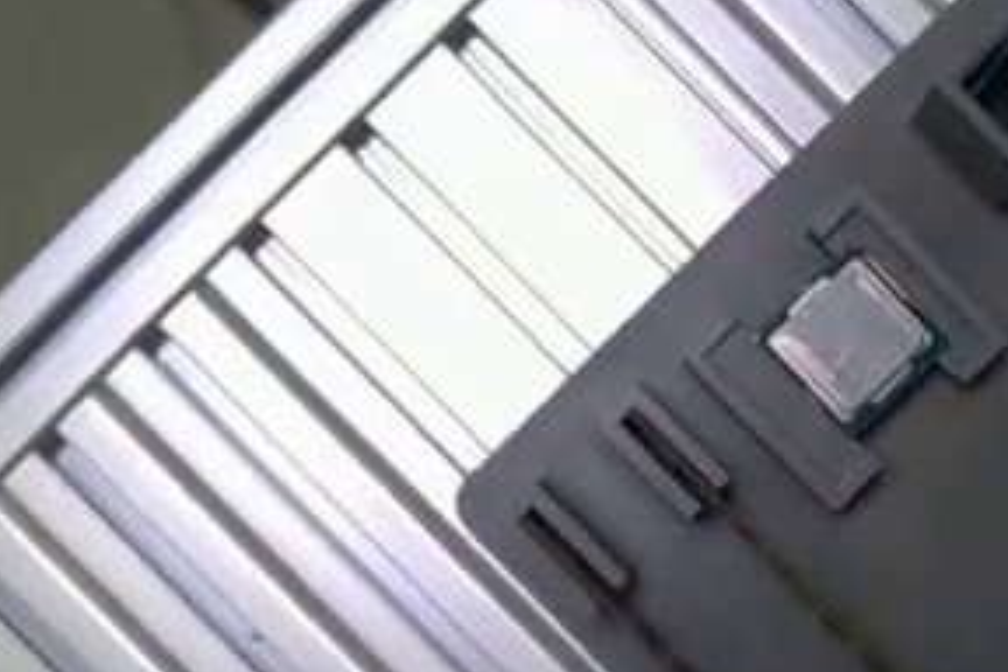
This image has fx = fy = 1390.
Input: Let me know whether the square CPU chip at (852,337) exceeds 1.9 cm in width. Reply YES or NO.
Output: YES
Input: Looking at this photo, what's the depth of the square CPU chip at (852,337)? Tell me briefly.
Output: The depth is 35.8 cm.
